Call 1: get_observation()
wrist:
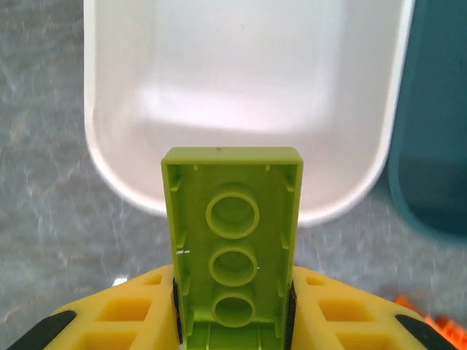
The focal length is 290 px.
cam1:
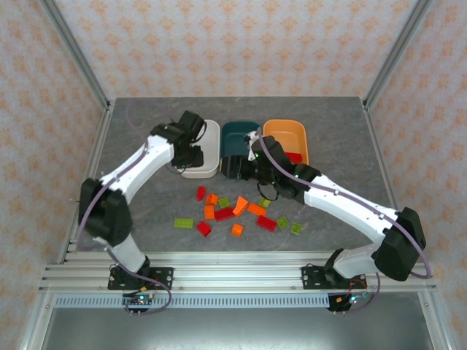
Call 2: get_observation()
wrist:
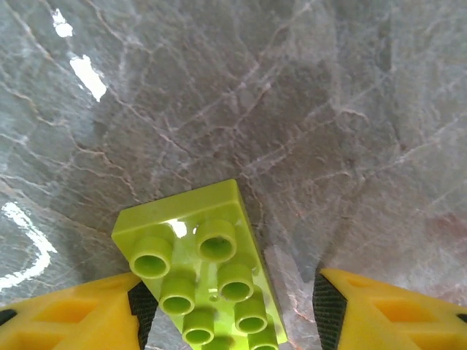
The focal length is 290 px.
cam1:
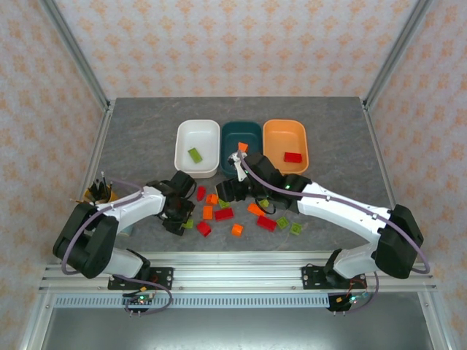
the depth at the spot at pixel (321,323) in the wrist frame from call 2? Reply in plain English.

Along the camera's viewing axis, the spot at pixel (321,323) in the wrist frame from call 2 is 8.6 centimetres out.

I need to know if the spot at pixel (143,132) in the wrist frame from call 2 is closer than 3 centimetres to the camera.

No.

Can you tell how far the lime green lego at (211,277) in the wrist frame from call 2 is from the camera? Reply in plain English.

From the lens, the lime green lego at (211,277) in the wrist frame from call 2 is about 7.6 centimetres away.

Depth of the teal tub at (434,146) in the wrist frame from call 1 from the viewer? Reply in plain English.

The depth at the teal tub at (434,146) in the wrist frame from call 1 is 22.3 centimetres.

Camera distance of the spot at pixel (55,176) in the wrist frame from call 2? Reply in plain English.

The camera sees the spot at pixel (55,176) in the wrist frame from call 2 at a depth of 6.8 centimetres.

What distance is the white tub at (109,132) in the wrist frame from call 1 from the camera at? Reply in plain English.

The range from the camera to the white tub at (109,132) in the wrist frame from call 1 is 15.7 centimetres.

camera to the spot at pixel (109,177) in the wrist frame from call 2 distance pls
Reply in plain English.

Relative to the camera, the spot at pixel (109,177) in the wrist frame from call 2 sits at a depth of 6.9 centimetres.

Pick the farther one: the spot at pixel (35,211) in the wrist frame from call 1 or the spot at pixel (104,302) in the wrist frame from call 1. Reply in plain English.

Given the spot at pixel (35,211) in the wrist frame from call 1 and the spot at pixel (104,302) in the wrist frame from call 1, the farther one from the lens is the spot at pixel (35,211) in the wrist frame from call 1.

